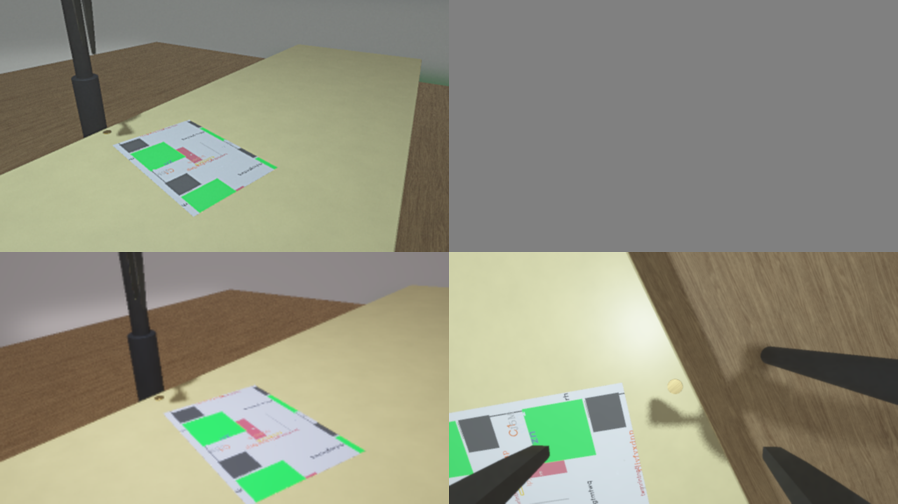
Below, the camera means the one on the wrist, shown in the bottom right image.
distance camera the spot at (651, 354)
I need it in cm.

~30.7 centimeters

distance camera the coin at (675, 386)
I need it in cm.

~31.2 centimeters

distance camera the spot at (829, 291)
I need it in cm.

~112.3 centimeters

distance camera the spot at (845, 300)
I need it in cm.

~112.8 centimeters

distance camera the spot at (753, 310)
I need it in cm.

~115.1 centimeters

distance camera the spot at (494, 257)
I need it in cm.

~29.4 centimeters

